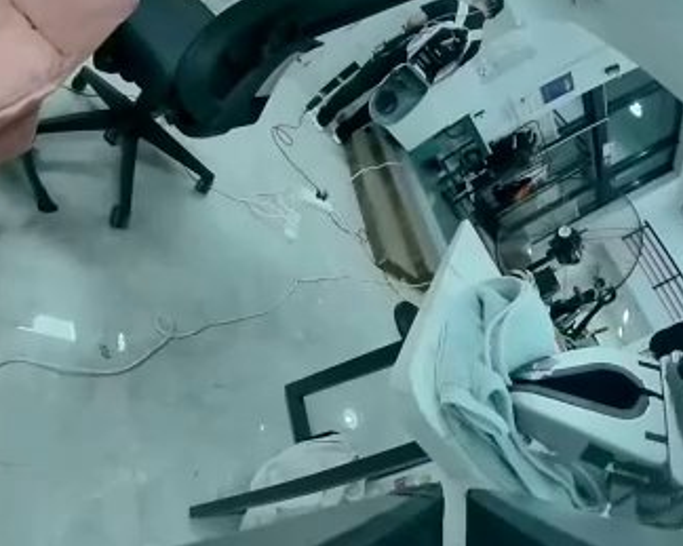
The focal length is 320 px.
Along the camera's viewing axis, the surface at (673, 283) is 3970 mm out.
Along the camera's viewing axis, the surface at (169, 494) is 619 mm out.
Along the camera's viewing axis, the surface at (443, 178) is 4051 mm out.
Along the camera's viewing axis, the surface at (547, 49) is 2749 mm out.
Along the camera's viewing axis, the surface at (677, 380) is 113 mm out.
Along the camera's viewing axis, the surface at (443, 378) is 178 mm out.
